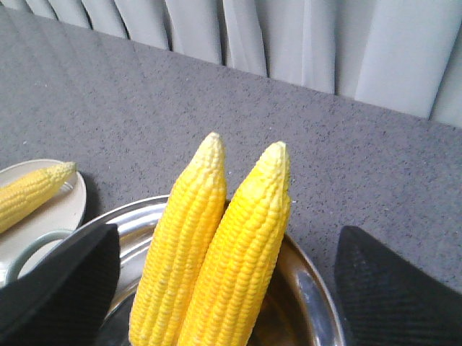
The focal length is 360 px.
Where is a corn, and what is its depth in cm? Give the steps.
Position in the image: (188, 223)
Opposite edges: (155, 232), (205, 250)
Span in the image = √((205 - 155)² + (250 - 232)²) = 53 px
Actual span ≈ 3.8 cm
Depth = focal length × actual span / span in the image = 360 × 3.8 / 53 = 25.8 cm
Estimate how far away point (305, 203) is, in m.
0.42
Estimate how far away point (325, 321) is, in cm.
21.5
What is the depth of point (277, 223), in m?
0.22
